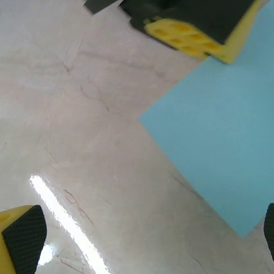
Is the paper located at (263, 122) left or right of the robot hand? Right, as far as I can tell.
Teleop check — nudging the hand 3.8 centimetres forward, would it still be short of the paper located at (263, 122)? Yes
